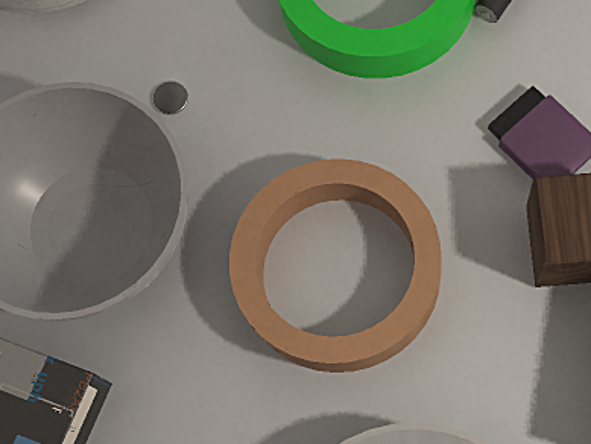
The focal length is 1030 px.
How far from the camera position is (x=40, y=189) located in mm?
541

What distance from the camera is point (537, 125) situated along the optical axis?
1.691 ft

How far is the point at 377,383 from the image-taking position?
1.621 feet

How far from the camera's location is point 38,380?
1.590ft

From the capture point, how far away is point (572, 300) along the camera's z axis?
495mm
